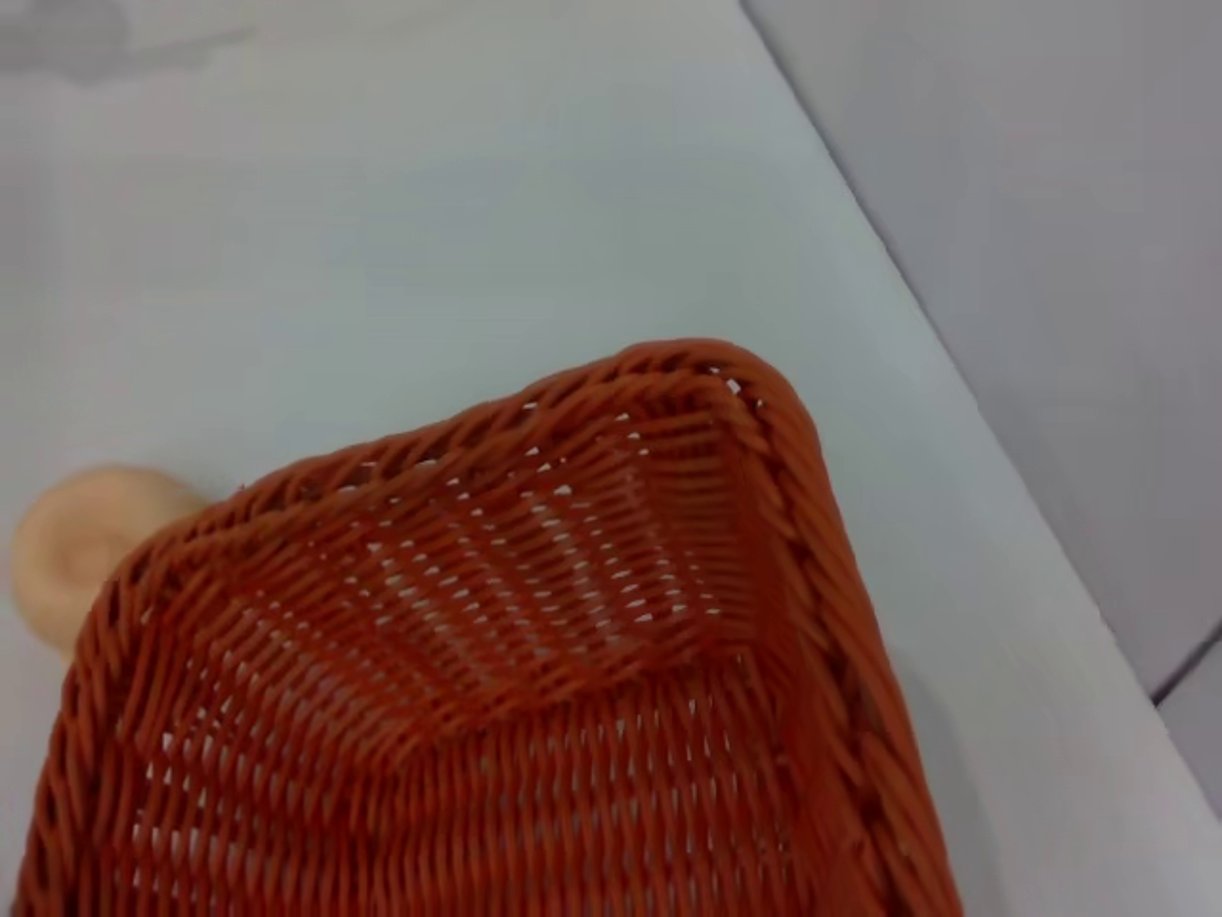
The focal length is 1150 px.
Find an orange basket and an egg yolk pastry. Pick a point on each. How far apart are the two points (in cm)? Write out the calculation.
Orange basket: pixel (514, 669), depth ≈ 34.4 cm
Egg yolk pastry: pixel (75, 543), depth ≈ 34.2 cm
Difference in the image plane ≈ 13.4 cm
Depth difference = 34.4 - 34.2 = 0.2 cm
Total distance = √(difference in the image plane² + depth difference²) = √(13.4² + 0.2²) = 13.4 cm
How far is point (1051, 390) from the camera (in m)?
0.382
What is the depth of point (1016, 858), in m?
0.331
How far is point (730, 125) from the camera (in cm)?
51.6
